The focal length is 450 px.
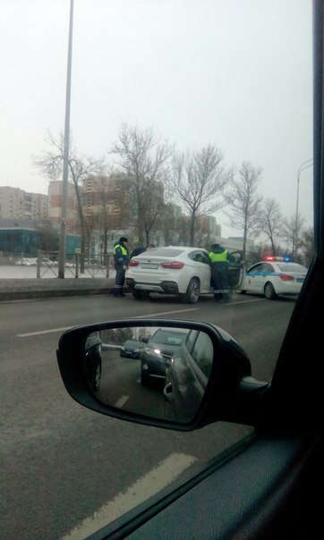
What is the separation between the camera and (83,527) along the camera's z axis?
5.92ft

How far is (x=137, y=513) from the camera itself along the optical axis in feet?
5.19

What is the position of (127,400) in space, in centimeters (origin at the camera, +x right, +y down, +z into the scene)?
(-15, 55, 189)

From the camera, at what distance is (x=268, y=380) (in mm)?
1794

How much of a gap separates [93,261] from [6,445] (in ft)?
50.2

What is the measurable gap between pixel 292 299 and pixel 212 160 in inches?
111

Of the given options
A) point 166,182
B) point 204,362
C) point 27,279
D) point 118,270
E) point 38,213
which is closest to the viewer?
point 204,362

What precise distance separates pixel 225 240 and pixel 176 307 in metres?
4.24

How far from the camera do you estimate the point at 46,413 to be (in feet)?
10.7

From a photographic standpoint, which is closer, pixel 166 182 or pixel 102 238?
pixel 166 182

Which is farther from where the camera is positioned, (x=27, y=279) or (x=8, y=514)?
(x=27, y=279)

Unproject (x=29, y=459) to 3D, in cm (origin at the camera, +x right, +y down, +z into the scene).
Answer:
(-73, 104, 246)

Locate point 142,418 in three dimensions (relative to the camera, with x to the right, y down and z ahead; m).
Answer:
(-0.07, 0.56, 1.69)

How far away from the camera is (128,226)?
9.44 meters

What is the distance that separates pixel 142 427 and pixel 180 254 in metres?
6.96

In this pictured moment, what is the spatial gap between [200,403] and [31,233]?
26739mm

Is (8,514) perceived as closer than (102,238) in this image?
Yes

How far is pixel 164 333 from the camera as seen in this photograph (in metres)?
1.92

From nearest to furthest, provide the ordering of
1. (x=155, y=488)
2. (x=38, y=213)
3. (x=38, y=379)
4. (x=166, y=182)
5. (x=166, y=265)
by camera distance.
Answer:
(x=155, y=488) < (x=38, y=379) < (x=166, y=182) < (x=166, y=265) < (x=38, y=213)

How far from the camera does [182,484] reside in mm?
1854

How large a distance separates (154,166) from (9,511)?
6.77 metres

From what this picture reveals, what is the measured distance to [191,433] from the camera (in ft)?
9.50

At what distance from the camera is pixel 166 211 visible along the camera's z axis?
6605 millimetres
